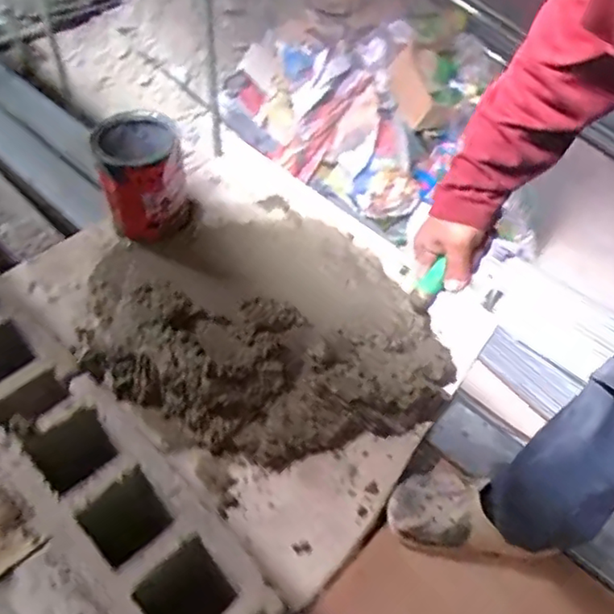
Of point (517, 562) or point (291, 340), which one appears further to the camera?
point (291, 340)

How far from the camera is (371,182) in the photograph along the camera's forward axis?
8.730ft

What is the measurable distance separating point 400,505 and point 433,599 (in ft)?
0.43

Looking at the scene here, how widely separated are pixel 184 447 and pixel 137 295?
0.952 ft

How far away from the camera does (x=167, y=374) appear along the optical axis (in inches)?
38.67

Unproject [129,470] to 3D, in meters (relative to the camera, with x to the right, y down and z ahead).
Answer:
(-0.202, 0.187, 0.701)

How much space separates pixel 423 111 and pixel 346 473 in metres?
2.07

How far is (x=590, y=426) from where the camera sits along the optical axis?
64.5 cm

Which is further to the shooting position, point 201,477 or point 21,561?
point 21,561

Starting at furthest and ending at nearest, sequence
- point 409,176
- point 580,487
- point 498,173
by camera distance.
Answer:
point 409,176
point 580,487
point 498,173

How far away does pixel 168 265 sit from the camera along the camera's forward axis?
1.14 meters

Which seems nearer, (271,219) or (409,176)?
(271,219)

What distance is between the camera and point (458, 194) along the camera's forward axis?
60.7 centimetres

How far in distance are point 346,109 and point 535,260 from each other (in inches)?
40.80

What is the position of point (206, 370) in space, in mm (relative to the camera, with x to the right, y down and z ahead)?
(-152, 96, 935)

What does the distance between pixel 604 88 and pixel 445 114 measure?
229.8 centimetres

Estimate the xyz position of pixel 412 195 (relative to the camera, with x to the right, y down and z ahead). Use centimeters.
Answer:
(46.6, -49.5, 272.9)

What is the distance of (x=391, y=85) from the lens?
8.879 ft

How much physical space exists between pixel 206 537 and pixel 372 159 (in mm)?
2180

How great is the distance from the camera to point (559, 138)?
58.7 centimetres

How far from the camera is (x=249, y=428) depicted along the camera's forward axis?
3.122 ft

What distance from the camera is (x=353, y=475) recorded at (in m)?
0.94

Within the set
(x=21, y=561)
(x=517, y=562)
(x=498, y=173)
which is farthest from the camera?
(x=21, y=561)
